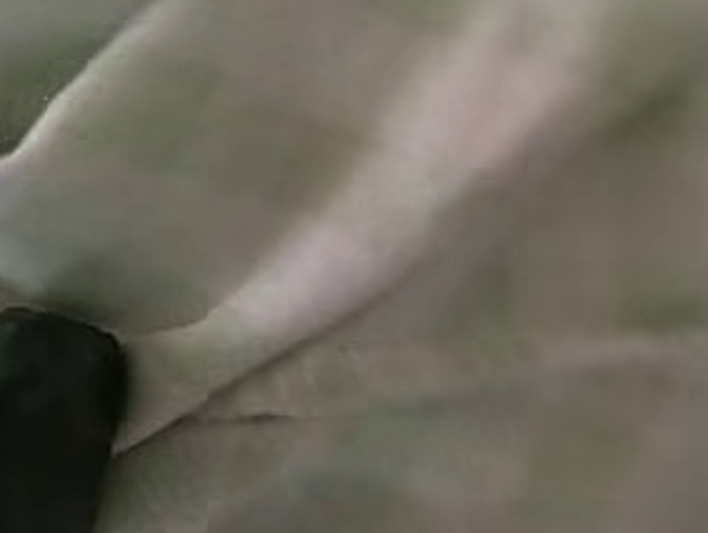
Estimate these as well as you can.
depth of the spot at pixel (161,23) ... 8.8 cm
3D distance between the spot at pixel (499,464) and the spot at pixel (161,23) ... 6.0 cm
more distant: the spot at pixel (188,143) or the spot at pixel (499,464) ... The spot at pixel (499,464)
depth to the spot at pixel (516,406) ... 11.2 cm
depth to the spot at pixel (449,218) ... 9.8 cm
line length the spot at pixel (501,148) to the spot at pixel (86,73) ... 3.9 cm
